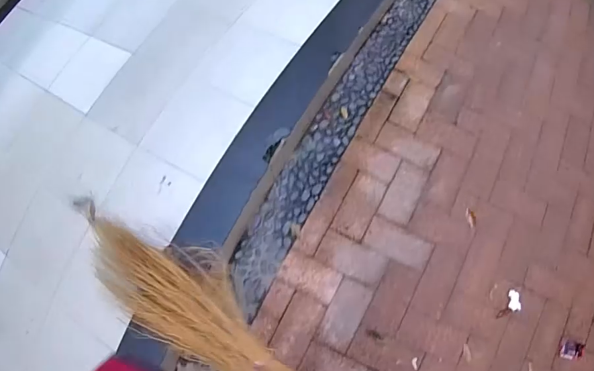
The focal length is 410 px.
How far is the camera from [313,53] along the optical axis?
139.0 cm

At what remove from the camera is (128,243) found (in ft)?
3.72

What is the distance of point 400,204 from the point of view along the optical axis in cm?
131.7

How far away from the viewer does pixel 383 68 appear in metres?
1.54

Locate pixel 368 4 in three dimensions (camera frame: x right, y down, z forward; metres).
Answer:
(0.265, -0.745, 1.539)

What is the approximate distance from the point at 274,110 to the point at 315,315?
0.66 metres

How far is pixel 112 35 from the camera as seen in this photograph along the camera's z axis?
1410mm

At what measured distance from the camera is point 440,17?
1615 mm

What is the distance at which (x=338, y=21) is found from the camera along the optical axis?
1.44m

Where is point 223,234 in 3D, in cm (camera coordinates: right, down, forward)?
(-21.2, 13.7, 114.9)

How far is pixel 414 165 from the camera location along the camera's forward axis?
1.35m

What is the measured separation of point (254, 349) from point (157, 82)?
3.362 feet

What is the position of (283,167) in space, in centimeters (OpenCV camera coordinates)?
(-4.6, -6.1, 136.3)

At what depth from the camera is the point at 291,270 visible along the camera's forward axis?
4.135 feet

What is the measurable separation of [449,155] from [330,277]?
603mm
